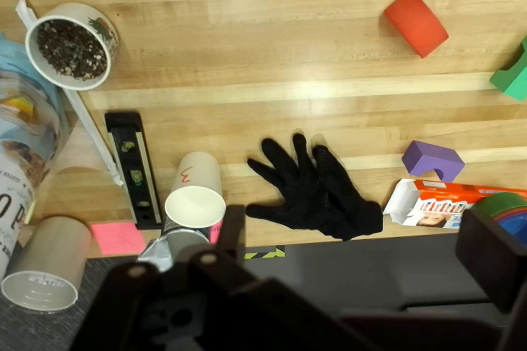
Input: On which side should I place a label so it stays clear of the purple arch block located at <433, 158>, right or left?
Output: left
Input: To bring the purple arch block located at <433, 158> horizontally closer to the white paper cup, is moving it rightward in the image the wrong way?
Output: yes
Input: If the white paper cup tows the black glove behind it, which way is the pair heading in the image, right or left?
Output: left
